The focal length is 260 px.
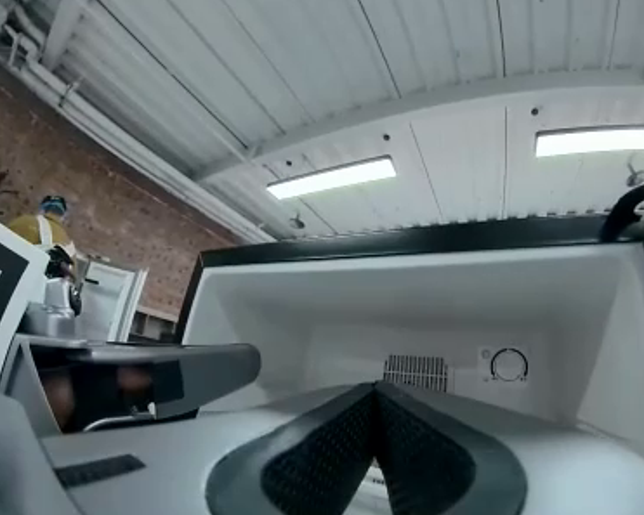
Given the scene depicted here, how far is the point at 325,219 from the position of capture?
3325 millimetres

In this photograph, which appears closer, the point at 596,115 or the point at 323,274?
the point at 323,274

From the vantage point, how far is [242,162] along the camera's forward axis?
91.23 inches

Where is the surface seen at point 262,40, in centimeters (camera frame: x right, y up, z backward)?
(-42.4, 135.3, -139.8)

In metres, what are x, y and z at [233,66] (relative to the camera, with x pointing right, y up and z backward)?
(-0.662, 1.312, -1.601)

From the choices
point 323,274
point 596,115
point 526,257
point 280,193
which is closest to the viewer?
point 526,257

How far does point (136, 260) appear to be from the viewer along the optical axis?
2365 mm

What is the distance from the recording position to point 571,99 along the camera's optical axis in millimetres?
972

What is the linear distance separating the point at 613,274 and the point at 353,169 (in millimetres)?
1873

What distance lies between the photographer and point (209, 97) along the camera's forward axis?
1.886 metres

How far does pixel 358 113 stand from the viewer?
5.615 feet

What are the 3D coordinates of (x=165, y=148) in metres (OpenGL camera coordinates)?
(-1.666, 1.121, -2.536)

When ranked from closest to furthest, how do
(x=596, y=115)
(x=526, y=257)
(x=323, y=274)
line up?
1. (x=526, y=257)
2. (x=323, y=274)
3. (x=596, y=115)

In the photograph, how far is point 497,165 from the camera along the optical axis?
6.097 ft

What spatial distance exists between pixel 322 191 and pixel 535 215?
241.1cm

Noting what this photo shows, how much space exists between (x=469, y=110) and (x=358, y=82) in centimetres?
74.8

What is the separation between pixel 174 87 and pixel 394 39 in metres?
1.671

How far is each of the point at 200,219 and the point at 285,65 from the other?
1990 mm

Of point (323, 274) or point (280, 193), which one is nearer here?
point (323, 274)

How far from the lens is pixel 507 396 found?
24.0 cm

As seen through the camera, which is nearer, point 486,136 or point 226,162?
point 486,136

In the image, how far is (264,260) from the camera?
0.244 meters

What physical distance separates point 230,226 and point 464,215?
274.6 centimetres
